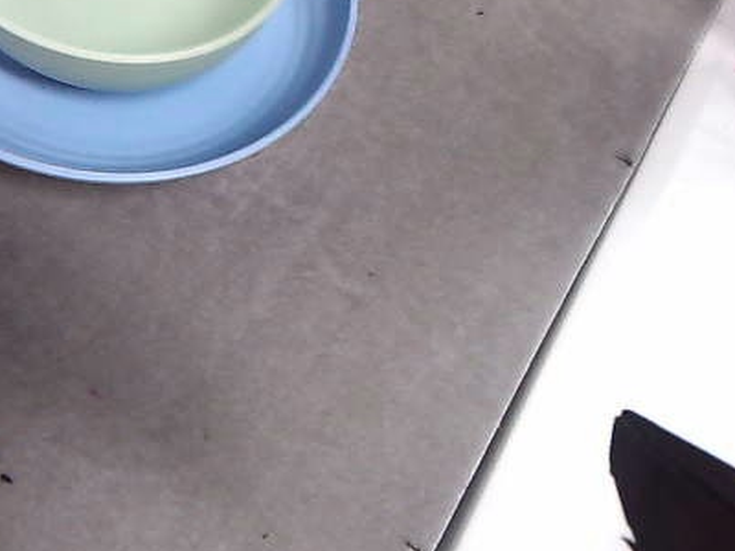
direct distance the spot at pixel (644, 142)–the plate @ (146, 111): 249 millimeters
lens-to-plate @ (146, 111) distance: 360 millimeters
the spot at pixel (85, 105) distance from the spot at pixel (76, 539): 178 millimeters
farther item, the spot at pixel (21, 408) vs the spot at pixel (342, 219): the spot at pixel (342, 219)
